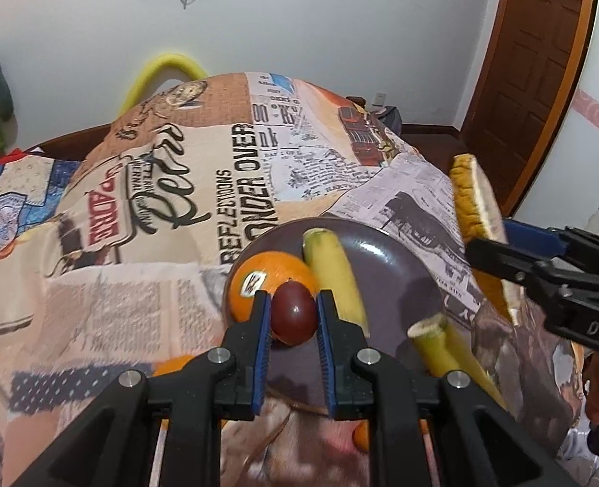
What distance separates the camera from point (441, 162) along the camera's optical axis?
1797 millimetres

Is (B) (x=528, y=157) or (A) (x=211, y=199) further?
(B) (x=528, y=157)

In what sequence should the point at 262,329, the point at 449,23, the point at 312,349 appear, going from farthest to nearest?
the point at 449,23 → the point at 312,349 → the point at 262,329

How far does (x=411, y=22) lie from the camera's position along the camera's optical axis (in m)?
1.32

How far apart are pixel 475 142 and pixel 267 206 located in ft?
7.38

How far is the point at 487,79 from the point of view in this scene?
5.261ft

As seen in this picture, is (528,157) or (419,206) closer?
(419,206)

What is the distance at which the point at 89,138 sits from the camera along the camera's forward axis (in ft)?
2.17

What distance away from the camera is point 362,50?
1.40 m

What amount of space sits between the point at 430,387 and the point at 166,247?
0.870 ft

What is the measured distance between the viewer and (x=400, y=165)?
1.540 ft

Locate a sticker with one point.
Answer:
(253,283)

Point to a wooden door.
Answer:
[530, 55]

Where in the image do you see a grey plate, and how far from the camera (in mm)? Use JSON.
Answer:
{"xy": [396, 271], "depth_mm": 279}

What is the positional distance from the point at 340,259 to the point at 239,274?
0.292 feet

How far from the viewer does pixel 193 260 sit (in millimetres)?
265

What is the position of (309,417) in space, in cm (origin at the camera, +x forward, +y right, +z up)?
(18.5, 0.7, -12.5)

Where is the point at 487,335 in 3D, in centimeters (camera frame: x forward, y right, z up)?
(24.0, 18.7, -9.5)

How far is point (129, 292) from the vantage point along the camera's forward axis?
22.4 cm

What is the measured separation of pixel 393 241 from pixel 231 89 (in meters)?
0.47

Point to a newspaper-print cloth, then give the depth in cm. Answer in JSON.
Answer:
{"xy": [180, 213], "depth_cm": 33.2}

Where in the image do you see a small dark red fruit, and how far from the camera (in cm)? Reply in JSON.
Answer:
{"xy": [294, 312], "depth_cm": 11.2}
